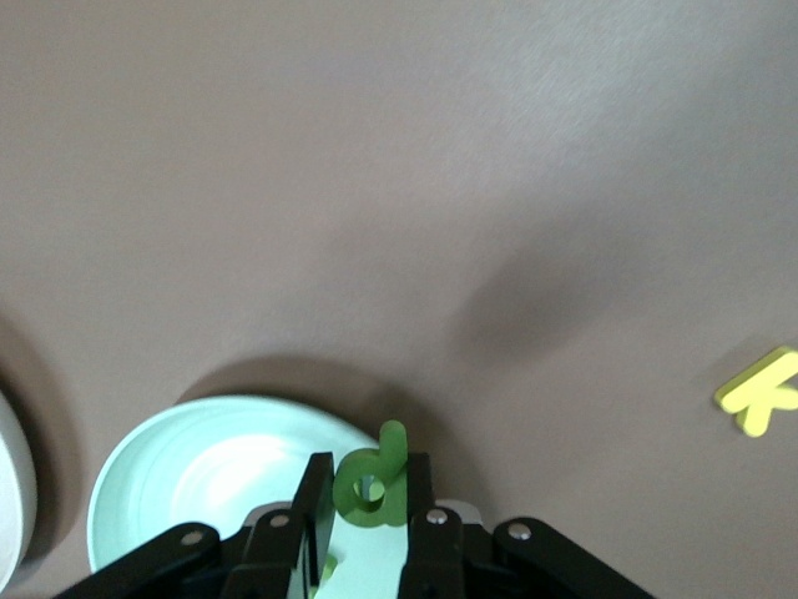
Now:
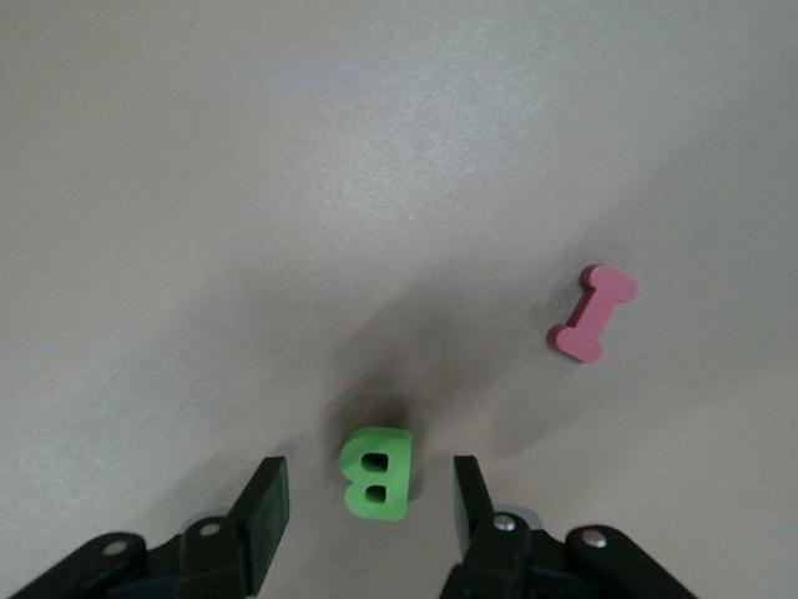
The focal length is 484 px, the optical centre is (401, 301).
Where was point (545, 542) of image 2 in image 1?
on the gripper
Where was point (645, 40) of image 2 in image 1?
out of view
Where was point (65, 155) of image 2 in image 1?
out of view
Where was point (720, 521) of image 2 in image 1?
out of view
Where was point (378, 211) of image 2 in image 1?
out of view
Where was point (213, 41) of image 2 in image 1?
out of view
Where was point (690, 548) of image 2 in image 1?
out of view
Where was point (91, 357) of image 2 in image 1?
[706, 117]
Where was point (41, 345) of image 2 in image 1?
[656, 112]
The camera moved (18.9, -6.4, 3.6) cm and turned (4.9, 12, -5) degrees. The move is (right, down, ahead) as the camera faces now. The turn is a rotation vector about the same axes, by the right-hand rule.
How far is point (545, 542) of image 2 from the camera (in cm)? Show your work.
In image 1: it moves with the camera, so can't triangulate
Depth: about 11.3 cm
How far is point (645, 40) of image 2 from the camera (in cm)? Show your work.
In image 1: out of view, so can't triangulate
Depth: about 15.7 cm
